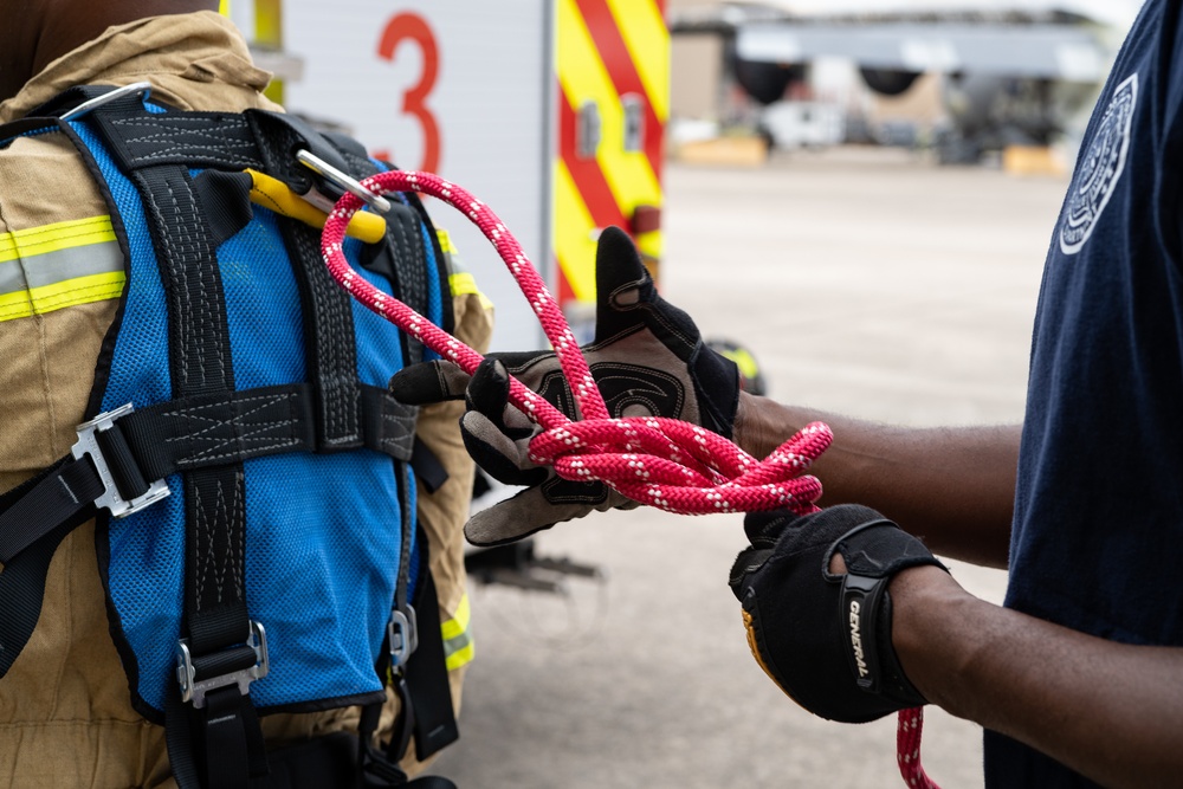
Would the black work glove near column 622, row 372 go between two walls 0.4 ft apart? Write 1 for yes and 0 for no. 1
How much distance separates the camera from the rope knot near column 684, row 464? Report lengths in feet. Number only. 3.9
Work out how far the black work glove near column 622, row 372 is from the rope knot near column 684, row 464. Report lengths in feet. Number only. 0.4
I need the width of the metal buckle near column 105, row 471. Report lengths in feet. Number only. 0.2
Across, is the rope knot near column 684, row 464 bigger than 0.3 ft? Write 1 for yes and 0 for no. 0
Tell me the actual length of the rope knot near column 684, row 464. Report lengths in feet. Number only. 0.5
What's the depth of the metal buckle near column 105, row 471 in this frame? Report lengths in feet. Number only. 3.8
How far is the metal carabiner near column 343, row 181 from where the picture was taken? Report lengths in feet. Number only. 4.0
